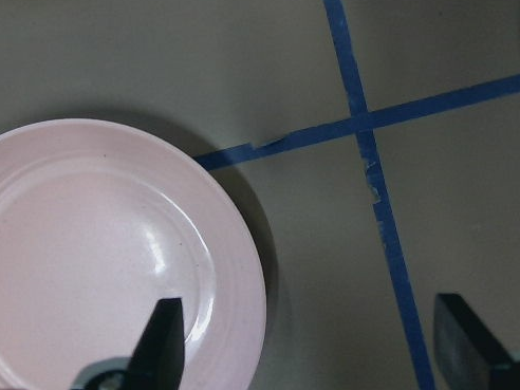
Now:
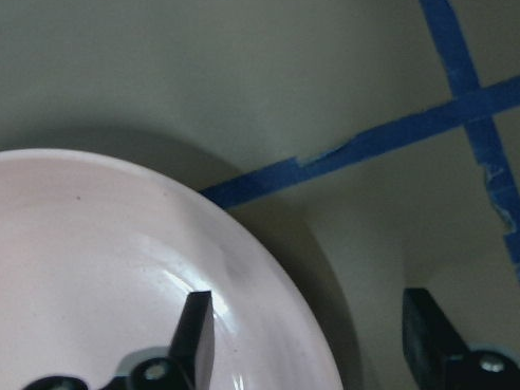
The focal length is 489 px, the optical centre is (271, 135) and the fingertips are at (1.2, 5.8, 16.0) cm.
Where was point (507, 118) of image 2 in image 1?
[381, 132]
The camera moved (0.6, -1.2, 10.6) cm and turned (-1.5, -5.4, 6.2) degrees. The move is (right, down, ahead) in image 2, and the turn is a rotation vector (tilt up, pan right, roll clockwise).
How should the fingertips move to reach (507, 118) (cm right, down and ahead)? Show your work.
In image 1: (381, 132)
Lens distortion: small
Corrected for the turn = (381, 132) rotated by (1.5, 5.4, -6.2) degrees = (429, 104)
Shift in x = 429 - 507 = -78 px
Pixels from centre = 429 - 271 = 158 px
Depth = (focal length · move right - pixels from centre · move ahead) / shift = (489 · 0.6 - 158 · 10.6) / (-78) = (293.4 - 1674.8) / (-78) = -1381.4 / (-78) = 17.7 cm
Right of the camera = (x - centre x) · depth / focal length = (507 - 271) · 17.7 / 489 = 8.5 cm
Down from the camera = (y - centre y) · depth / focal length = (118 - 135) · 17.7 / 489 = -0.6 cm
From the fingertips = (right, down, depth) - fingertips = (8.5, -0.6, 17.7) - (1.2, 5.8, 16.0) = (7.3, -6.4, 1.7) cm
Would the fingertips close on that exact spot? no
